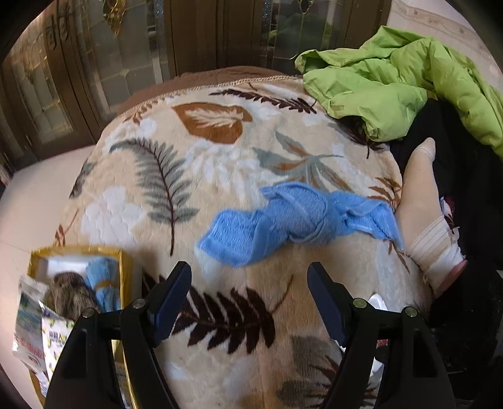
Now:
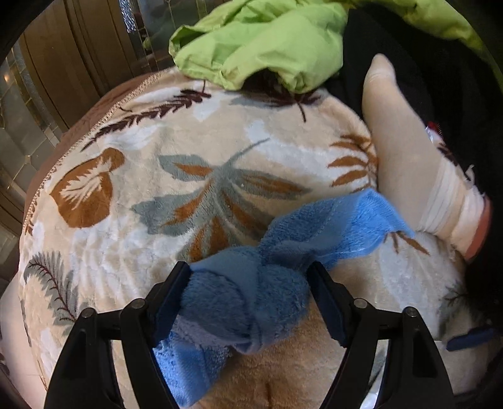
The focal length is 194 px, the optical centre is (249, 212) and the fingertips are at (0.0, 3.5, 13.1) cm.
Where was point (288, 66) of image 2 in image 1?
[372, 121]
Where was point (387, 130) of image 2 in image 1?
[412, 184]
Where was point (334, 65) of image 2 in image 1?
[400, 133]
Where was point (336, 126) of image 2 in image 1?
[384, 170]
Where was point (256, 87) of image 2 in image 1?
[347, 123]
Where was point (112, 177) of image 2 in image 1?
[243, 125]
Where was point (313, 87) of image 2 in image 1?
[381, 140]
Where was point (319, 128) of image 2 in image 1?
[373, 166]
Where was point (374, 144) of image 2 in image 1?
[402, 191]
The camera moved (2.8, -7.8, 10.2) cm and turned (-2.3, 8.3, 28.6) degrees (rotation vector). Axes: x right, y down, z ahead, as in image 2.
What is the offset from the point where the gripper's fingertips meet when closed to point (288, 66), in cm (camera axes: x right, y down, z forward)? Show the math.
Match in image 1: (372, 121)
Lens distortion: too large to triangulate
Estimated depth ≈ 15.2 cm
Right of the camera ≈ 3.9 cm
Down from the camera ≈ -14.8 cm
Offset = (right, down, depth) - fingertips = (3.9, -14.8, 15.2) - (0.0, 3.5, 13.1) = (3.9, -18.3, 2.1) cm
Is that point where the fingertips would close? no
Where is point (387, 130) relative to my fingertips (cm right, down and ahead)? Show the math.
Match in image 1: (412, 184)
Lens distortion: too large to triangulate
Estimated depth ≈ 15.1 cm
Right of the camera ≈ 14.3 cm
Down from the camera ≈ -8.6 cm
Offset = (right, down, depth) - fingertips = (14.3, -8.6, 15.1) - (0.0, 3.5, 13.1) = (14.3, -12.1, 2.0) cm
Is that point where the fingertips would close? no
